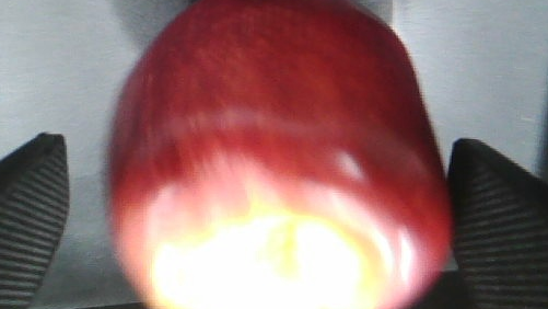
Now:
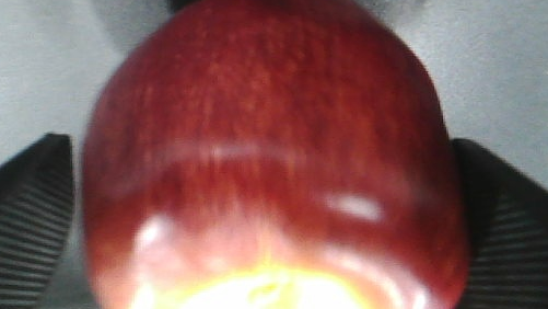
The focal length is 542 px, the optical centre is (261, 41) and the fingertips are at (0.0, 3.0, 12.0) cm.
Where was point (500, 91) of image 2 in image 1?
[479, 86]
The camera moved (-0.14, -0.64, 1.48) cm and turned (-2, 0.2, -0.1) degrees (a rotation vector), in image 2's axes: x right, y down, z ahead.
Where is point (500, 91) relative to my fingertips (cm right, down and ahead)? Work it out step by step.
Match in image 1: (479, 86)
Lens distortion: small
Corrected for the turn = (479, 86) rotated by (2, -0.2, 0.1) degrees = (476, 67)
Disparity in x = 476 - 500 = -24 px
Pixels from centre = 476 - 261 = 215 px
Depth = (focal length * move right - pixels from centre * move ahead) / disparity = (542 * (-0.14) - 215 * 1.48) / (-24) = (-75.88 - 318.2) / (-24) = -394.08 / (-24) = 16.4 cm
Right of the camera = (x - centre x) * depth / focal length = (500 - 261) * 16.4 / 542 = 7.2 cm
Down from the camera = (y - centre y) * depth / focal length = (91 - 41) * 16.4 / 542 = 1.5 cm
From the fingertips = (right, down, depth) - fingertips = (7.2, 1.5, 16.4) - (0.0, 3.0, 12.0) = (7.2, -1.5, 4.4) cm
Is that point where the fingertips would close? no
